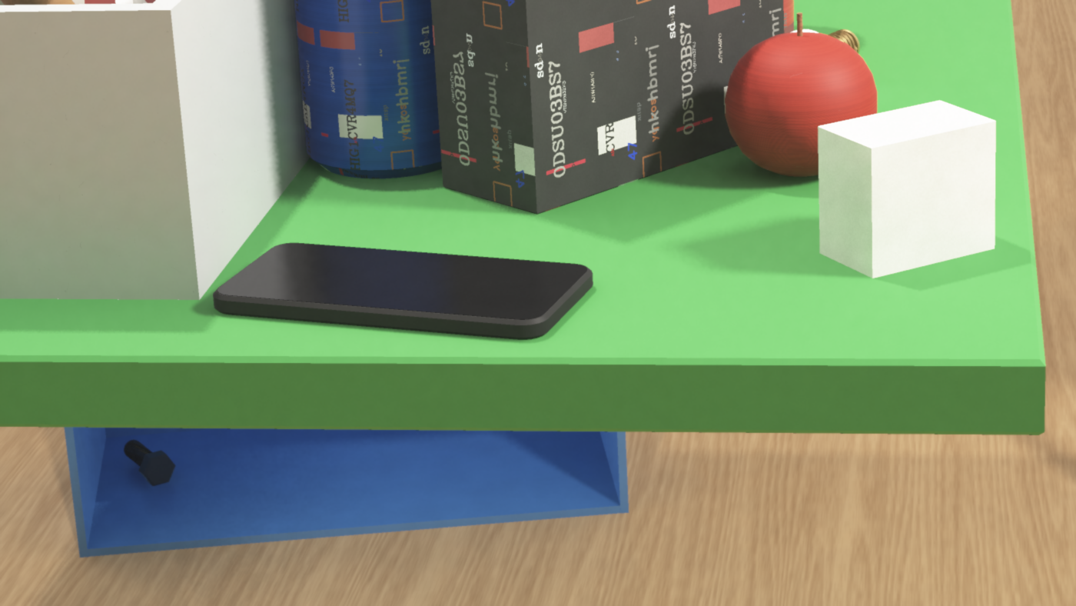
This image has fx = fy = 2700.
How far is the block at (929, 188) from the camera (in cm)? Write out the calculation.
Physical span ≈ 7.0 cm
Opposite edges: (819, 190), (994, 188)
Span in the image = √((994 − 819)² + (190 − 188)²) = 175 px
Distance = focal length × physical span / span in the image = 2700 × 7.0 / 175 = 108.0 cm
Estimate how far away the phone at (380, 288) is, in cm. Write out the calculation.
Physical span ≈ 14.3 cm
Opposite edges: (231, 277), (575, 303)
Span in the image = √((575 − 231)² + (303 − 277)²) = 345 px
Distance = focal length × physical span / span in the image = 2700 × 14.3 / 345 = 111.9 cm
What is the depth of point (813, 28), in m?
1.446
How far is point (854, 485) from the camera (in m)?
2.688
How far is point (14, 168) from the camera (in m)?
1.084
